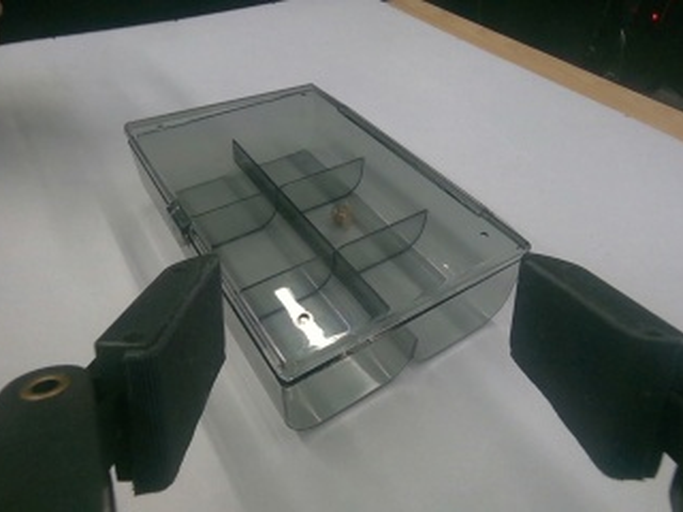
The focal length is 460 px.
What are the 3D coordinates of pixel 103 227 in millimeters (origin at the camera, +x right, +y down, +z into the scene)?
(-139, -17, 264)

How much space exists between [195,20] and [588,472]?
54.5cm

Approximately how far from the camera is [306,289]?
0.235 meters

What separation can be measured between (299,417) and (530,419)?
99mm

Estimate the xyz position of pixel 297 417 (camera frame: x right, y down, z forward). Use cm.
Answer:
(-1.7, 6.0, 17.2)

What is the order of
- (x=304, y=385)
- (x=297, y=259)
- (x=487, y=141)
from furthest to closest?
(x=487, y=141) → (x=297, y=259) → (x=304, y=385)

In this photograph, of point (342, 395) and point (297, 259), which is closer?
point (342, 395)

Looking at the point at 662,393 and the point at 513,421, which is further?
the point at 513,421

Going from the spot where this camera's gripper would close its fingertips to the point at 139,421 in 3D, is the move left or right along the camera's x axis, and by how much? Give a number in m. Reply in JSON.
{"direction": "left", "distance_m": 0.032}

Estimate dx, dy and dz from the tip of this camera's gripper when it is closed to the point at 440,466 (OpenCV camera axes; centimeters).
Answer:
(3.5, 7.3, 6.8)

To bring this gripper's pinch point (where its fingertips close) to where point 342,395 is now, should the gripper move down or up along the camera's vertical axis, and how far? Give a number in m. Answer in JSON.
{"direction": "down", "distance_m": 0.047}

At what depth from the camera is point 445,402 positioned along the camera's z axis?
20.1 centimetres

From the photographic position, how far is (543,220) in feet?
0.958

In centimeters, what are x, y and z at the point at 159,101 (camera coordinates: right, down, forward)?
(-15.1, -12.8, 37.5)

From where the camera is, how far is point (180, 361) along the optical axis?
7.3cm

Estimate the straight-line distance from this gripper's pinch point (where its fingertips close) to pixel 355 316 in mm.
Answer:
111

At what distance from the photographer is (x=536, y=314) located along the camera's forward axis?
9.3 cm

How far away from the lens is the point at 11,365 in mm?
196

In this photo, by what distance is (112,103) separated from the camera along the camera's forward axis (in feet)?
1.210

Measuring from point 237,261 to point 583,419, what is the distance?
0.195 meters

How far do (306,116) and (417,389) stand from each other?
19.3 cm

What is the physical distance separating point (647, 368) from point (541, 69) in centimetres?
49.7

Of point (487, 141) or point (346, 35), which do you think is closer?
point (487, 141)

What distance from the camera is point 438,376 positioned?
0.209m

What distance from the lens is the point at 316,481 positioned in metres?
0.173

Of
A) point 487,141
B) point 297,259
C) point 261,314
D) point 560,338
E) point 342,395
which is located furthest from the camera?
point 487,141

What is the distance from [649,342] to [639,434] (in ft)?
0.048
